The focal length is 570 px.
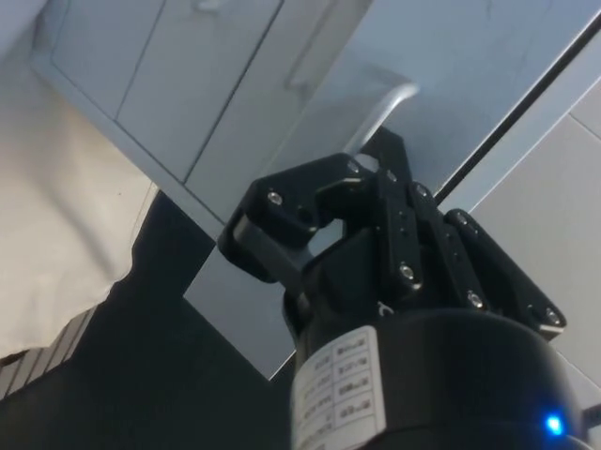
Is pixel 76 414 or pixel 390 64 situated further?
pixel 76 414

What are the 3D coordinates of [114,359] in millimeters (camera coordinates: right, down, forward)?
(-367, 243, 1123)

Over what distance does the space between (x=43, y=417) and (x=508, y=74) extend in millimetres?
1004

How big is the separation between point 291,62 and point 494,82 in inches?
5.44

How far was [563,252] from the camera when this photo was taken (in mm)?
1157

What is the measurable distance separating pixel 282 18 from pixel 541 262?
38.86 inches

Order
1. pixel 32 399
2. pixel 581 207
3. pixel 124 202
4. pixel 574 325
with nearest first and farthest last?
pixel 124 202 → pixel 32 399 → pixel 581 207 → pixel 574 325

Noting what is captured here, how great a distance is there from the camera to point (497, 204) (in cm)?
118.5

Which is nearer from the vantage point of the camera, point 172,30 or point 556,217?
point 172,30

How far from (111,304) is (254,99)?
781 mm

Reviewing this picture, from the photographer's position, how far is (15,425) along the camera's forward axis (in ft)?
3.212

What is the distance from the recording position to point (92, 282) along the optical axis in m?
0.894

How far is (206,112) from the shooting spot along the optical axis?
407mm

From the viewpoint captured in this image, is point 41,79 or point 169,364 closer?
point 41,79

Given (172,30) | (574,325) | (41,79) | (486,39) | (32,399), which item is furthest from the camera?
(574,325)

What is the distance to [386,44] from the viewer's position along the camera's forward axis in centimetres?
28.6

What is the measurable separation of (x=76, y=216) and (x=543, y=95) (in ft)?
1.889

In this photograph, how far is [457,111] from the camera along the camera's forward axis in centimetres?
28.0

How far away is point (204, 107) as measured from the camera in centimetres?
40.7

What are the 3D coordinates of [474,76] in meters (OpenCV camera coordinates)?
(0.082, -0.076, 0.273)

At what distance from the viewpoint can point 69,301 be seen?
2.880 ft

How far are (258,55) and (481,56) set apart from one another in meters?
0.155

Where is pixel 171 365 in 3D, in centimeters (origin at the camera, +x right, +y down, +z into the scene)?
(-26.7, 26.6, 117.2)
